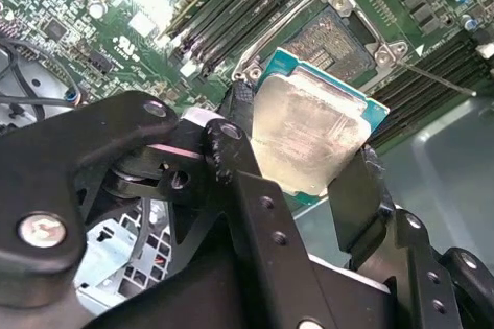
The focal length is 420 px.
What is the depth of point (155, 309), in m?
0.061
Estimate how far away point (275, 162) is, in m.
0.154
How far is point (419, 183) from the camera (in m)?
0.276
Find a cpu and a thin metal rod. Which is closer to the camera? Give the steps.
Cpu: at (308, 131), depth ≈ 14.5 cm
Thin metal rod: at (441, 79), depth ≈ 28.0 cm
Depths: 14.5 < 28.0
Closer to the camera: cpu
